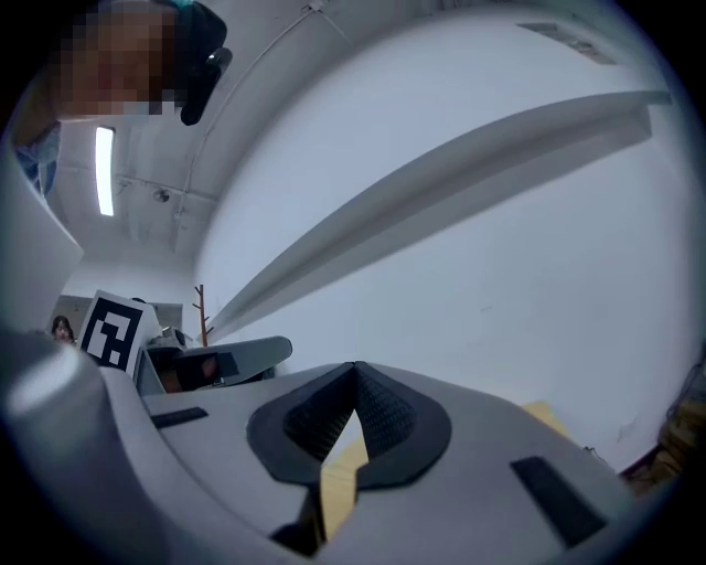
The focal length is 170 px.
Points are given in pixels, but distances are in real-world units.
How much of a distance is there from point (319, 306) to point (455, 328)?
1.812ft

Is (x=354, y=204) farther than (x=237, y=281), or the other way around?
(x=237, y=281)

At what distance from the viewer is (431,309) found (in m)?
0.49

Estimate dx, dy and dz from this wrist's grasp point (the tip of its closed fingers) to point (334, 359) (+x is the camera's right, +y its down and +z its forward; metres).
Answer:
(-0.073, 0.283, 0.561)

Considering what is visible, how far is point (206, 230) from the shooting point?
6.333ft

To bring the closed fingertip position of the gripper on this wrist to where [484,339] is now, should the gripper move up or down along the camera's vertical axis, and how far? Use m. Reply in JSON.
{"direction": "down", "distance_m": 0.116}

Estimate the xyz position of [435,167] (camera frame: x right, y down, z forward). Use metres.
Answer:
(0.264, -0.366, 0.447)

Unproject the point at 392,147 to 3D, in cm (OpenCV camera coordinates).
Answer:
(13.0, -45.0, 46.8)

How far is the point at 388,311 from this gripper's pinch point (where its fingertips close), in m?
0.48

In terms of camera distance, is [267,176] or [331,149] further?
[267,176]

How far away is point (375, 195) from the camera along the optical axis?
0.53m

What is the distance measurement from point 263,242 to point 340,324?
615mm

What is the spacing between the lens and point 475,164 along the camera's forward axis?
1.419 feet

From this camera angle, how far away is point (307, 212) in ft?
2.13

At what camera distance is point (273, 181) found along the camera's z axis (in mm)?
902

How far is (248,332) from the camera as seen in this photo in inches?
44.90

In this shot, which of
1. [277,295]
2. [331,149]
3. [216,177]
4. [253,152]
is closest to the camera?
[331,149]

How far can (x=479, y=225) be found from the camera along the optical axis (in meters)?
0.43

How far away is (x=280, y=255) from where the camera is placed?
0.72 m

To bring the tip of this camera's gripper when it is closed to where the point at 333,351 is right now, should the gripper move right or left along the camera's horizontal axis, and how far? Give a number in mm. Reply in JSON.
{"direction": "left", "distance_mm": 78}

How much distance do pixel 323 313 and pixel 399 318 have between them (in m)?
0.34

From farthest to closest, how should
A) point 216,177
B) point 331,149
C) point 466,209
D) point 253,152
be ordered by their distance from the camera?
point 216,177
point 253,152
point 331,149
point 466,209

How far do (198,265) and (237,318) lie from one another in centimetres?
171.2

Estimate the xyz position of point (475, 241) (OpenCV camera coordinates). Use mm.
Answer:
(372, -120, 434)

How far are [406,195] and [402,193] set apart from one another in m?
0.02

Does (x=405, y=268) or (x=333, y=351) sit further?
(x=333, y=351)

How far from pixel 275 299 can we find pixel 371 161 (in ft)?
2.90
